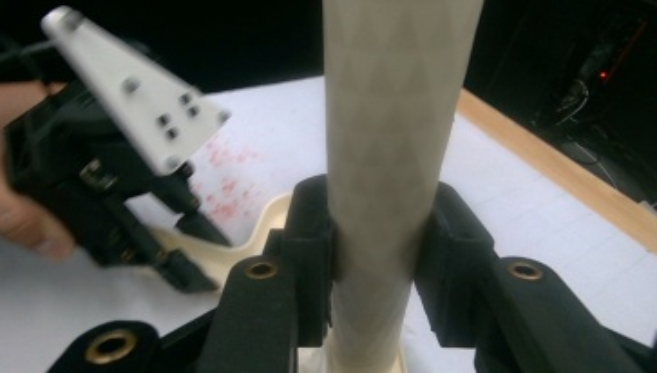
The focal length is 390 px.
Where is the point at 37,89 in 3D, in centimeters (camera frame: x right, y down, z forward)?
(-15.6, -5.2, 21.5)

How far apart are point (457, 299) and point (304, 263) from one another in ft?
0.103

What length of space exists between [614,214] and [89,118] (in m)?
0.488

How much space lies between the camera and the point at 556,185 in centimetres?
41.7

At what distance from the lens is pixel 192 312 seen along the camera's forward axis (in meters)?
0.257

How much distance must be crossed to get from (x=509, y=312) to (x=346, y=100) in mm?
43

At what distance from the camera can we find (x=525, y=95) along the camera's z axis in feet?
4.810

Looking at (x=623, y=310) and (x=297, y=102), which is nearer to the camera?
(x=623, y=310)

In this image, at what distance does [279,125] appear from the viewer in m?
0.436

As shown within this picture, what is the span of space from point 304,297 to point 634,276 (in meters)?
0.374

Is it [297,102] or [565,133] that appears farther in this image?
[565,133]

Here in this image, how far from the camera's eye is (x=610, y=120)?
1717mm

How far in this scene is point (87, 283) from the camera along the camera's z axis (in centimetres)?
26.4

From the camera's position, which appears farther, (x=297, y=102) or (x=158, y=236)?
(x=297, y=102)

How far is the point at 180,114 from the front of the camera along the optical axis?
187 millimetres

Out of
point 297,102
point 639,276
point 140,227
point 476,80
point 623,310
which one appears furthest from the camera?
point 476,80

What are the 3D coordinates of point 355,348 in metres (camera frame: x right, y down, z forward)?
(0.009, 0.052, 0.123)

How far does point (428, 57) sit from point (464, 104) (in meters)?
0.551

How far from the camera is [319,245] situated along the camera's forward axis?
0.249 ft

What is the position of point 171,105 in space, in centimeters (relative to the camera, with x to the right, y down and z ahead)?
(-7.2, -3.7, 18.4)

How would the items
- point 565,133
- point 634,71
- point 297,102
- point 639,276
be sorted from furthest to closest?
point 565,133
point 634,71
point 297,102
point 639,276

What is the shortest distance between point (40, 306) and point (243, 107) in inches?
10.94

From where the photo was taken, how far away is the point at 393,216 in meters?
0.079
